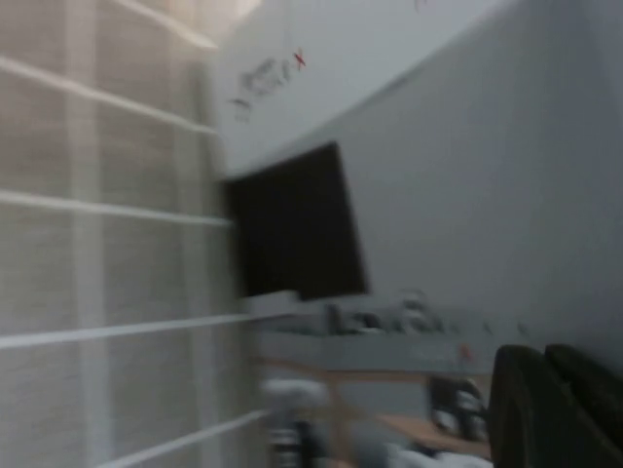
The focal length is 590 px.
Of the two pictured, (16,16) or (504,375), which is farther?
(16,16)

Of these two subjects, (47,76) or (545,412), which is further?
(47,76)

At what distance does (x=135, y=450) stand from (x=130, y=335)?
0.04 metres

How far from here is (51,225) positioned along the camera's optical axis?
0.665 feet

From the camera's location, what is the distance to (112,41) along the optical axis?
0.825 feet

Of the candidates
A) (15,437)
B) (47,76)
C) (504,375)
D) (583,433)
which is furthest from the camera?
(47,76)

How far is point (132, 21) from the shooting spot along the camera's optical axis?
26.5 centimetres

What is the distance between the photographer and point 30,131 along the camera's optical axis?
0.20 metres

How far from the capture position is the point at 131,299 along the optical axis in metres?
0.23

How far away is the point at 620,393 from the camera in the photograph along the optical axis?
0.09 m

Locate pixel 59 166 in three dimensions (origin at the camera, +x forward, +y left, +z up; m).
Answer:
(0.212, 0.089, 0.027)

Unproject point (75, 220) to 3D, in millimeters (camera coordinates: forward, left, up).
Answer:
(212, 83, 8)

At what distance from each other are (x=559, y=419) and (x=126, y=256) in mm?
181

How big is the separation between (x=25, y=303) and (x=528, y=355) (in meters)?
0.15

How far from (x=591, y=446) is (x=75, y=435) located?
16.4 cm

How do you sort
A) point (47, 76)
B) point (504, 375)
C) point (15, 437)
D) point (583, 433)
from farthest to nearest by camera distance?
point (47, 76)
point (15, 437)
point (504, 375)
point (583, 433)

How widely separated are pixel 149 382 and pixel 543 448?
17.4 centimetres

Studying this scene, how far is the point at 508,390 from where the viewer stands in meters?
0.10

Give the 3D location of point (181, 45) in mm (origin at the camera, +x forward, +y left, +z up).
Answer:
(292, 62, 97)

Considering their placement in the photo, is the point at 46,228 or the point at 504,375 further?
the point at 46,228

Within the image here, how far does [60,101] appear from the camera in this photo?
220 mm

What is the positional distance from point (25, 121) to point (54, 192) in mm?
26

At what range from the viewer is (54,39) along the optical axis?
22.4 cm
